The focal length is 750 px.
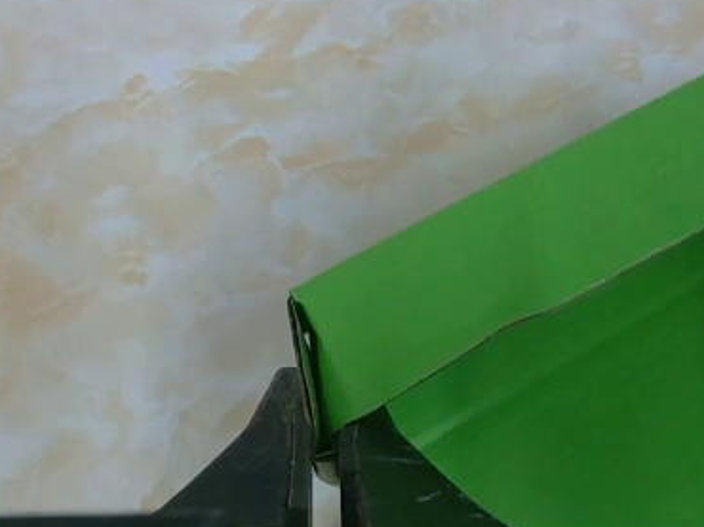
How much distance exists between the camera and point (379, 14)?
21.3 cm

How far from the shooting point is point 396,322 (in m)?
0.110

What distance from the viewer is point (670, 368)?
19.1 centimetres

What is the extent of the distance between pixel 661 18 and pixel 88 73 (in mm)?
163

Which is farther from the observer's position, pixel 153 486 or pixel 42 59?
pixel 42 59

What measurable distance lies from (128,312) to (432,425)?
0.082m

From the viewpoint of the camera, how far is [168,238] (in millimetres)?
195

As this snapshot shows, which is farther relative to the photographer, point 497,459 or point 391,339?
point 497,459

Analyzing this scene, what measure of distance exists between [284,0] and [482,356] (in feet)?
0.371

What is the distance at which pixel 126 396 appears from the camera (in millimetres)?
185

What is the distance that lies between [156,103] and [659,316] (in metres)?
0.145

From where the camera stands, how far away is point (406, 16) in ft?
0.701

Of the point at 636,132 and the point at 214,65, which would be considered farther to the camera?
the point at 214,65

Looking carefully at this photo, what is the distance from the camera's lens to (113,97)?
0.202 meters

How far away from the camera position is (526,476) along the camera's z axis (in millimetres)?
182

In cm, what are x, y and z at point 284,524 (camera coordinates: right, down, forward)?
(-0.7, 2.6, 7.4)

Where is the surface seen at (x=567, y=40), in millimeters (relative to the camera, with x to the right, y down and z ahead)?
(61, -63, 216)

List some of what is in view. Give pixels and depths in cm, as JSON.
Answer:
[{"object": "box", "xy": [602, 215], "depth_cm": 11.5}]
